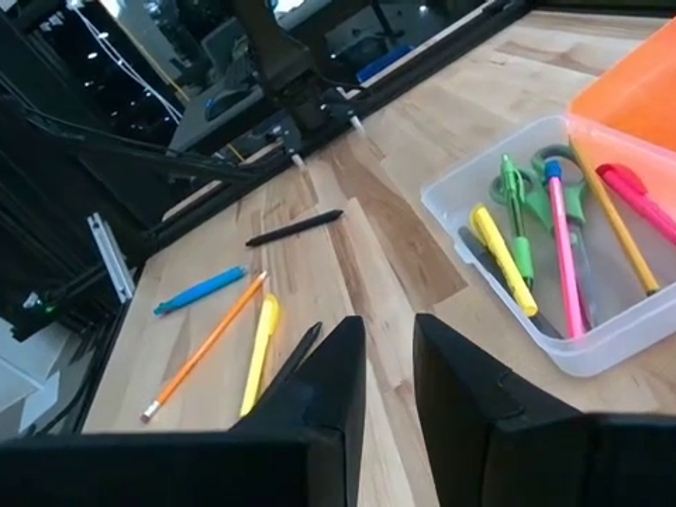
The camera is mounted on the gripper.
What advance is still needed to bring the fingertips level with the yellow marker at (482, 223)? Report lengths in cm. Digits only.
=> 23.8
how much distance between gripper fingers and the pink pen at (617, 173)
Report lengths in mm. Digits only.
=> 277
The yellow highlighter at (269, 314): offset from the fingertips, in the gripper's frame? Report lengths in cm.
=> left 7.8, down 14.6, forward 28.2
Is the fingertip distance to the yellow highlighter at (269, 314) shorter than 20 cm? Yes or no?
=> No.
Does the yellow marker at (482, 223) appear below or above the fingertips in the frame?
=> Above.
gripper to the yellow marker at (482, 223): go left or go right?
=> right
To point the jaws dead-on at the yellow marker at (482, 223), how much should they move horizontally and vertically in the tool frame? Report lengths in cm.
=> right 9.6, down 4.4
